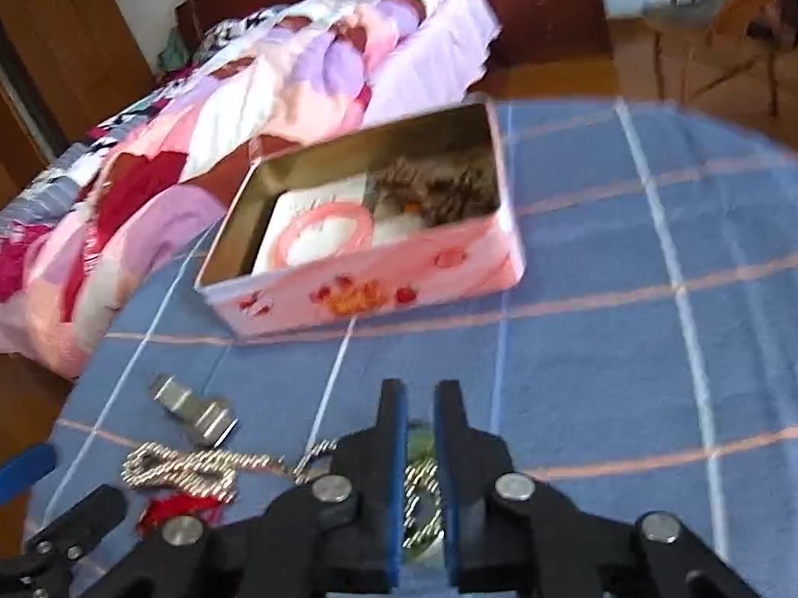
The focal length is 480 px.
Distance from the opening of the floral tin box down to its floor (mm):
42
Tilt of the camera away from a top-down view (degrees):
50
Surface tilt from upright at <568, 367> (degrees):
90
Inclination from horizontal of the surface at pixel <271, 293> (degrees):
88
